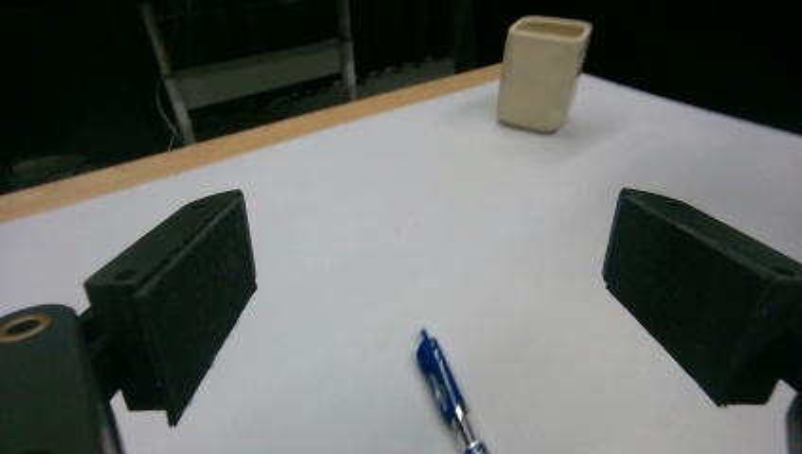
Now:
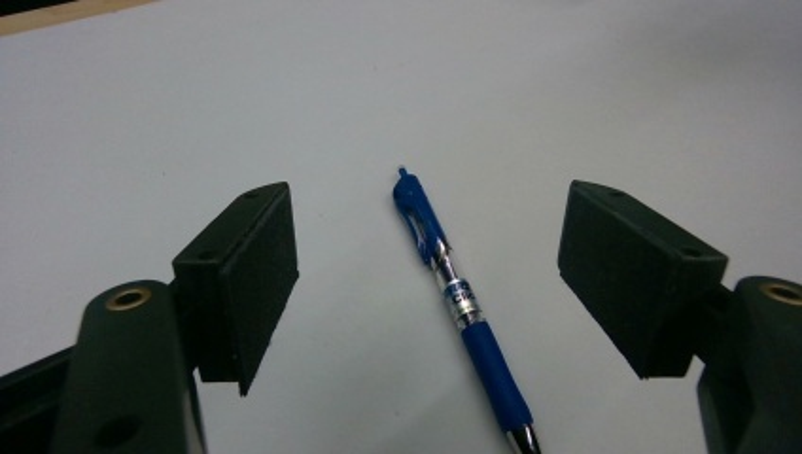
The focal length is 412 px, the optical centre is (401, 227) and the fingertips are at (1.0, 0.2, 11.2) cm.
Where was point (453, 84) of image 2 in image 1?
[463, 238]
